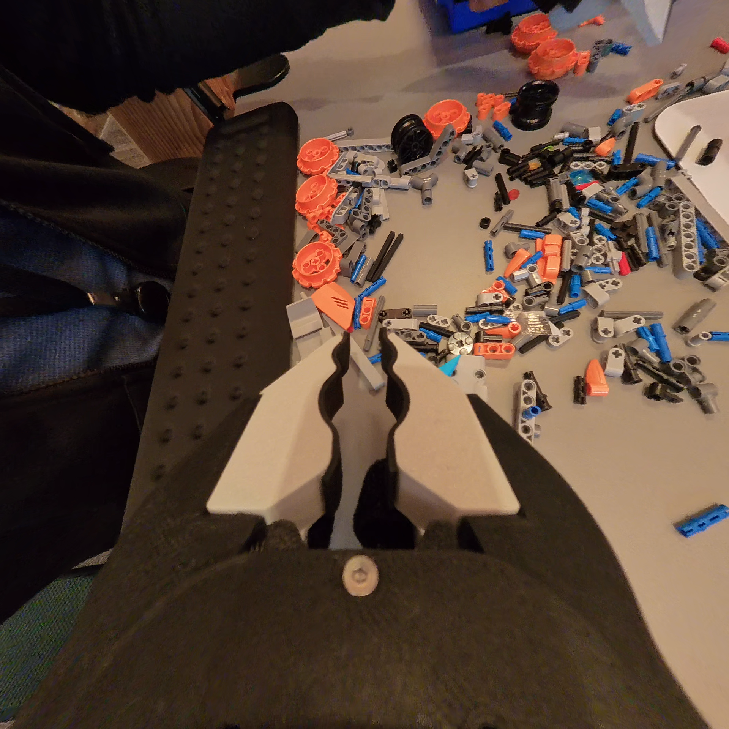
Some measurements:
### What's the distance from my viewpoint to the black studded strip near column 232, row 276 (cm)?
It's about 23.1 cm away.

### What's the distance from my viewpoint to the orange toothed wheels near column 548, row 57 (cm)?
It's about 26.7 cm away.

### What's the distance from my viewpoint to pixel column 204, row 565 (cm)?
It's about 5.4 cm away.

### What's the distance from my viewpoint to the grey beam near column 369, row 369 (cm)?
It's about 19.7 cm away.

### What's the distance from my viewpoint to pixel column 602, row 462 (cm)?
It's about 16.0 cm away.

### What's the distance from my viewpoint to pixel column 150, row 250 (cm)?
It's about 25.2 cm away.

